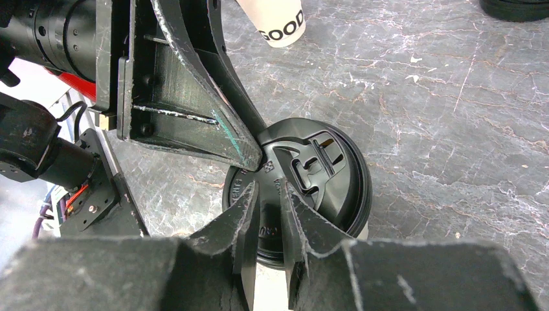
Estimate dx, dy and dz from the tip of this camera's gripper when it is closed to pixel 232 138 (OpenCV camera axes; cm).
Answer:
(-2.2, -2.7, 1.7)

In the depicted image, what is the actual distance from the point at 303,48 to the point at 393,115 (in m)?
0.16

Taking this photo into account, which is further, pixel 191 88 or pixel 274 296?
pixel 274 296

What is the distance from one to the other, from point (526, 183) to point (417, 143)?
0.08 metres

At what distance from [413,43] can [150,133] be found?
0.944 feet

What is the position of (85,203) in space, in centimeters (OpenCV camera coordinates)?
(-26.9, 6.8, 39.8)

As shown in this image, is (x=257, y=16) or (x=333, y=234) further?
(x=257, y=16)

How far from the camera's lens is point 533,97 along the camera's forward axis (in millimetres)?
232

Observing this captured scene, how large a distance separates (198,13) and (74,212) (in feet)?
1.22

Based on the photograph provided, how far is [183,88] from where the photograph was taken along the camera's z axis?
6.48 inches

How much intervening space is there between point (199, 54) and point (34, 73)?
2.059 feet

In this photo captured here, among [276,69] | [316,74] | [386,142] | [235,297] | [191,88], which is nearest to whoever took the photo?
[235,297]

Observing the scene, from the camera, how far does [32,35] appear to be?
176 mm

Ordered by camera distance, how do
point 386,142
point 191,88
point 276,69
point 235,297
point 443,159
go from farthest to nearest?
point 276,69
point 386,142
point 443,159
point 191,88
point 235,297

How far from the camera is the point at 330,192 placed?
0.14 meters

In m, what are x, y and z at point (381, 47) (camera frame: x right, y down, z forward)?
(0.125, -0.125, 0.321)

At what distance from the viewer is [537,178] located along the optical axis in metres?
0.21

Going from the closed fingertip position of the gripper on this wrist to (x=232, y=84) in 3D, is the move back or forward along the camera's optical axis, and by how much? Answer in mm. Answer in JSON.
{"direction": "forward", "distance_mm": 39}

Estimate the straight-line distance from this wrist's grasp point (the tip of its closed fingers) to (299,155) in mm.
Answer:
27

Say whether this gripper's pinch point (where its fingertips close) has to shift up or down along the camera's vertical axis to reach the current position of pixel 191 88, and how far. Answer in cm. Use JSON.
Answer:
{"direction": "up", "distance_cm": 5.6}

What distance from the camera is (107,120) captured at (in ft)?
0.52

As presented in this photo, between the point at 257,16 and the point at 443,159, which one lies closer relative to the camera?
the point at 443,159

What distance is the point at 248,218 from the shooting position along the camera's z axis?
3.72 inches

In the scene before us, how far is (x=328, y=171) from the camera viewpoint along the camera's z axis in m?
0.15

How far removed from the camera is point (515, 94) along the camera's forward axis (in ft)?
0.78

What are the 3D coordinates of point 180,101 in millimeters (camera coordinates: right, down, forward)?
(-56, -33, 168)

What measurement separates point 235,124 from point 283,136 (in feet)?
0.10
